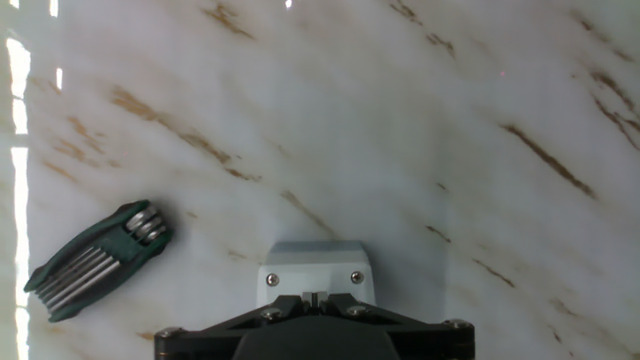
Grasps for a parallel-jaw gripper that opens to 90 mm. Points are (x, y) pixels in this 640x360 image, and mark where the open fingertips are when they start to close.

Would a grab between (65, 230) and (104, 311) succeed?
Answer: Yes

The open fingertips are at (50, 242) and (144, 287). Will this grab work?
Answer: Yes

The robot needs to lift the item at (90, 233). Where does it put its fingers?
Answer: [[77, 220], [134, 294]]

